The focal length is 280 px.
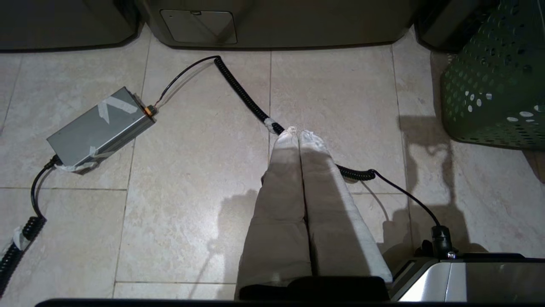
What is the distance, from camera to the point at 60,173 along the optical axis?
0.664 metres

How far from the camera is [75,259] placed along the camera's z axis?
2.026 ft

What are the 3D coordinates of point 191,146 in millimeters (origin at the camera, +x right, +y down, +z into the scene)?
(-199, -19, 683)

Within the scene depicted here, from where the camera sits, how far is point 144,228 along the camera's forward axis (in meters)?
0.634

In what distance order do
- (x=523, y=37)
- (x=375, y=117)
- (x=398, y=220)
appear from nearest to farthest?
(x=523, y=37) < (x=398, y=220) < (x=375, y=117)

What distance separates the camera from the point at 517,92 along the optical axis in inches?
18.13

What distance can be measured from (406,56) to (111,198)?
32.86 inches

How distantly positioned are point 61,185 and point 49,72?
308mm

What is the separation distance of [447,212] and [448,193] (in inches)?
1.76

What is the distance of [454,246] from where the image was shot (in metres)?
0.626

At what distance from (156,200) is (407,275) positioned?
53.5 cm

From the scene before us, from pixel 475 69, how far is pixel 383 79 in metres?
0.210

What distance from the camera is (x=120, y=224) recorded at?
636 millimetres

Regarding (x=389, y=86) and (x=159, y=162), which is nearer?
(x=159, y=162)

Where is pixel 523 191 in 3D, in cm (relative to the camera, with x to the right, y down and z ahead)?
(59.7, 9.0, 65.8)

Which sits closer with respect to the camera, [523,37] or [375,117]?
[523,37]

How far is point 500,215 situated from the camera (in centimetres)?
64.3

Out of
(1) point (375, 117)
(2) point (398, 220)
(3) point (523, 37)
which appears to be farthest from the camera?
(1) point (375, 117)

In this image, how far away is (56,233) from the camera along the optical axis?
2.073 ft

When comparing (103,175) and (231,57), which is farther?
(231,57)

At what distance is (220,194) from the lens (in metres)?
0.654

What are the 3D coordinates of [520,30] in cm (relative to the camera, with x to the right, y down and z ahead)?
(40.2, -19.8, 45.2)

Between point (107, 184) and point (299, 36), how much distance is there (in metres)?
0.585
